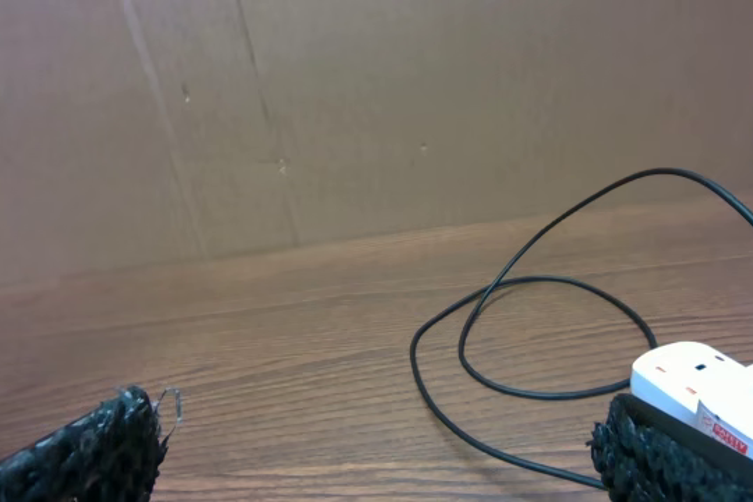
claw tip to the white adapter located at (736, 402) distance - 24 cm.
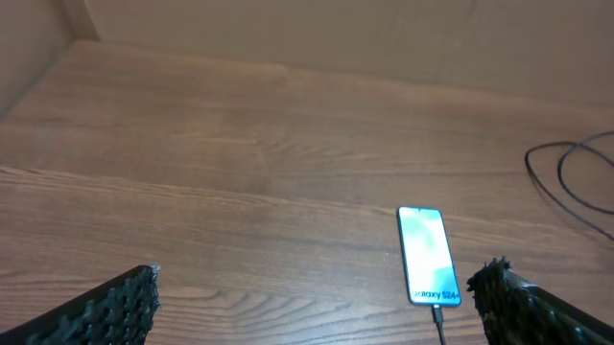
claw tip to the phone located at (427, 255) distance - 44 cm.
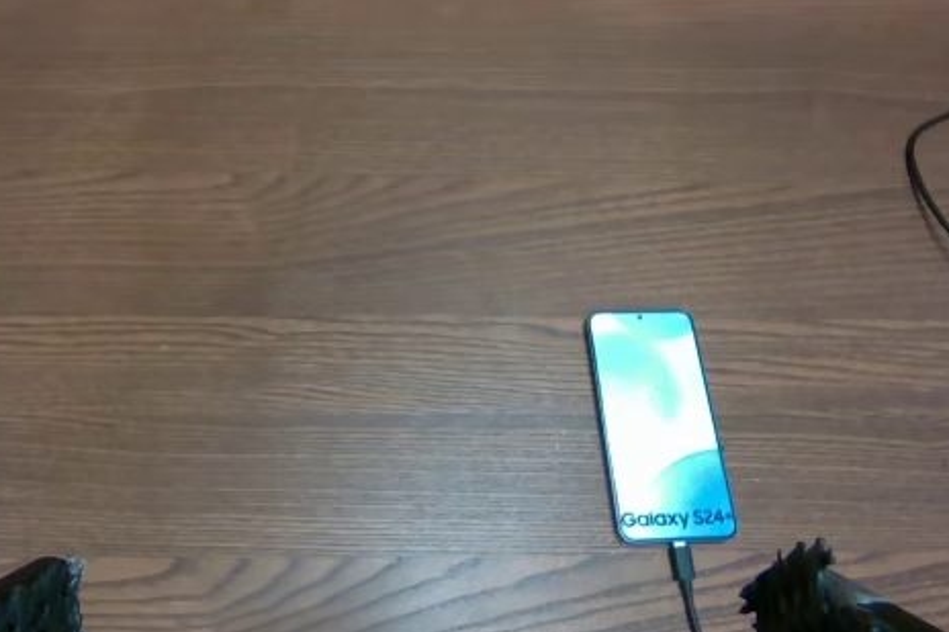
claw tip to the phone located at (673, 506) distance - 37 cm.
